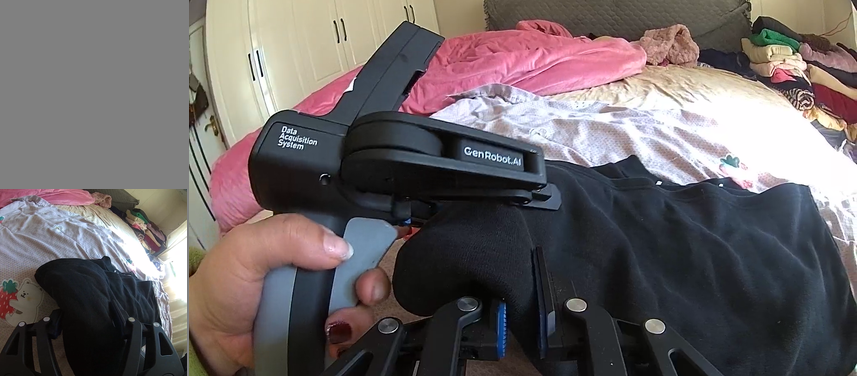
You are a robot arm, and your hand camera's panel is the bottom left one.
please estimate depth for pixel (84, 332)
I need it in cm.
Approximately 8.0 cm
Is the camera more than 5 cm away from the black sweatshirt @ (103, 290)?
Yes
please estimate depth for pixel (32, 250)
I need it in cm.
Approximately 15.2 cm
what depth is pixel (48, 243) at
I need it in cm.
Approximately 17.8 cm
